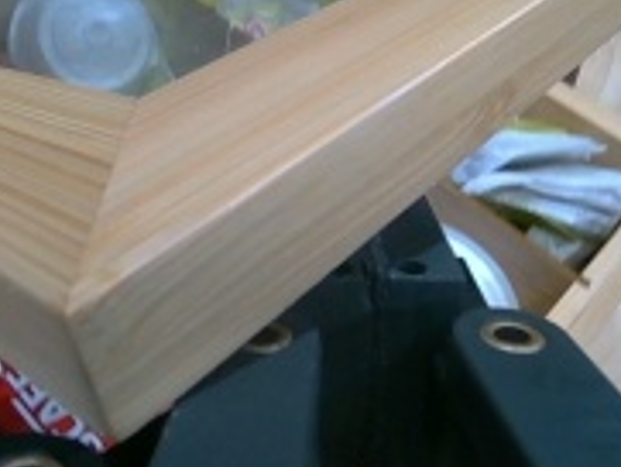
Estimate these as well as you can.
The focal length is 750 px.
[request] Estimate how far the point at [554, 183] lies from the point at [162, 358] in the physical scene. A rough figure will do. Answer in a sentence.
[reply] Going straight from the point at [162, 358] to the point at [554, 183] covers 0.19 m.
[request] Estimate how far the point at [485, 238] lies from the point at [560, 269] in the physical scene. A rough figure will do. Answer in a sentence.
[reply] Going straight from the point at [560, 269] to the point at [485, 238] covers 0.02 m.
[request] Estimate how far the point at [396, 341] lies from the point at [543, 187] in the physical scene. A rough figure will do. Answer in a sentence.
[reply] Going straight from the point at [543, 187] to the point at [396, 341] covers 0.16 m.
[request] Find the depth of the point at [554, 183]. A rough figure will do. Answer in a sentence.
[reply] As far as I can tell, the point at [554, 183] is 0.23 m from the camera.
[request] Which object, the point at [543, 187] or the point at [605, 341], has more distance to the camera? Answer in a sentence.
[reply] Ranking the point at [543, 187] and the point at [605, 341] by depth, the farther comes out as the point at [605, 341].
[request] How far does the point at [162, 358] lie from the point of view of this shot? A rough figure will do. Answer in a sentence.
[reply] The distance from the camera to the point at [162, 358] is 0.06 m.
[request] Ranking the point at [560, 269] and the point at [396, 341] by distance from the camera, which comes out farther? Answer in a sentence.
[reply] Of the pair the point at [560, 269] and the point at [396, 341], the one farther out is the point at [560, 269].
